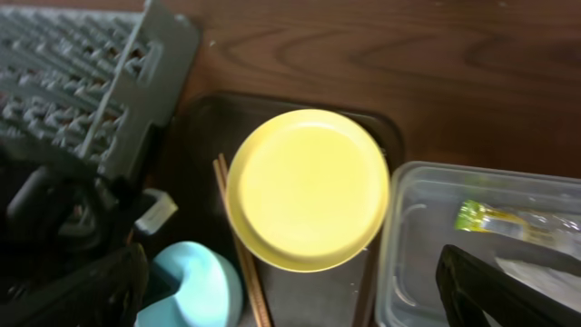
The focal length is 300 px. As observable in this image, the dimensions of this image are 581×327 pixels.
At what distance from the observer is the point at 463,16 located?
36.3 cm

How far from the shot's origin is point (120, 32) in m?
0.404

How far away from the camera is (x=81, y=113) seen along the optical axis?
0.457 m

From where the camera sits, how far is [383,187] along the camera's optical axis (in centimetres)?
31.2

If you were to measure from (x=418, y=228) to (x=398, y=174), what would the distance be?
0.108 m

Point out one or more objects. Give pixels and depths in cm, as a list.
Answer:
- small green-and-yellow snack wrapper (507, 221): 25.9 cm

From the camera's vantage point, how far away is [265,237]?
1.142ft

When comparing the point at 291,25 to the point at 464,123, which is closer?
the point at 464,123

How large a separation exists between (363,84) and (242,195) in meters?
0.207

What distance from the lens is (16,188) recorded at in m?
0.192

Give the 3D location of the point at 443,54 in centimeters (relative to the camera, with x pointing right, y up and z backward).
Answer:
(19.0, 13.1, -35.7)

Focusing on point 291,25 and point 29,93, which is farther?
point 29,93

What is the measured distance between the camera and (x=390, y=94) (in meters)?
0.360

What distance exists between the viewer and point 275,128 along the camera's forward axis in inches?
14.68

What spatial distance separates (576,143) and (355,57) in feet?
0.829

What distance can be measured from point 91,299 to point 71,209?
0.191 metres

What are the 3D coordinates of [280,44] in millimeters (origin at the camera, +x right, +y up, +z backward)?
(-10, 167, -419)

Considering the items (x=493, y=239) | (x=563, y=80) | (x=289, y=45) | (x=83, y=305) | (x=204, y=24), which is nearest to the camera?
(x=83, y=305)
